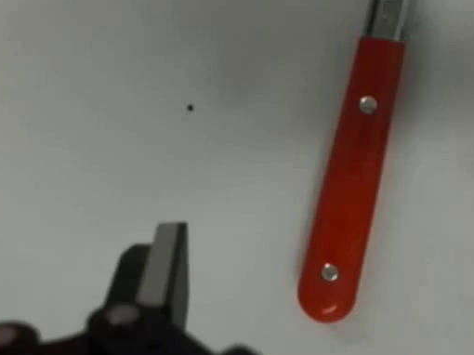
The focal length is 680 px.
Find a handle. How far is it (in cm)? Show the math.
Position in the image: (329, 280)
Opposite edges: (321, 321), (380, 39)
Apparent span = √((380 - 321)² + (321 - 39)²) = 288 px
True span ≈ 8.9 cm
Distance from the camera = focal length · true span / apparent span = 680 · 8.9 / 288 = 21.0 cm
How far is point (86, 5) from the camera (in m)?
0.229
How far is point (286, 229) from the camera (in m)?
0.220
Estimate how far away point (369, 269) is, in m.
0.215
